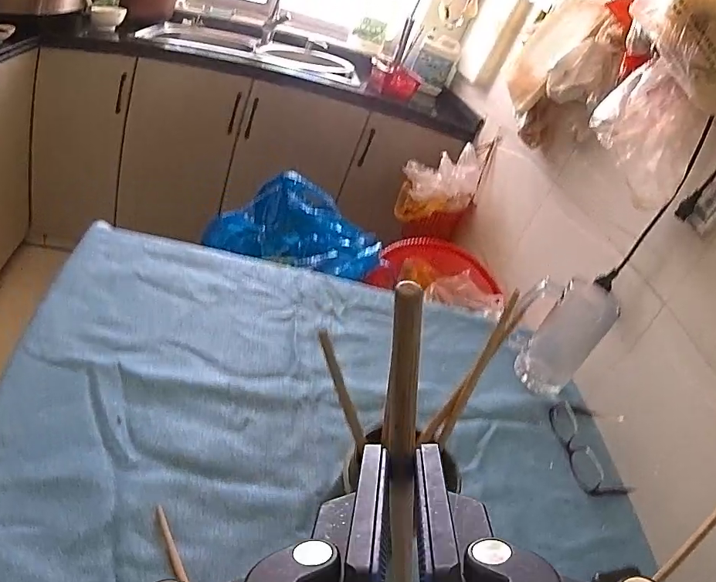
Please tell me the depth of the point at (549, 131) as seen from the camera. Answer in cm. 102.0 cm
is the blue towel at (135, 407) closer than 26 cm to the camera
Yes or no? no
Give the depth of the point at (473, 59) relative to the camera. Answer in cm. 149.1 cm
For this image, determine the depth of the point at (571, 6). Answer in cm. 90.0 cm
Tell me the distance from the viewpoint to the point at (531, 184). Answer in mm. 1086 mm
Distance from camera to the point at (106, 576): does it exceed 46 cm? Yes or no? no
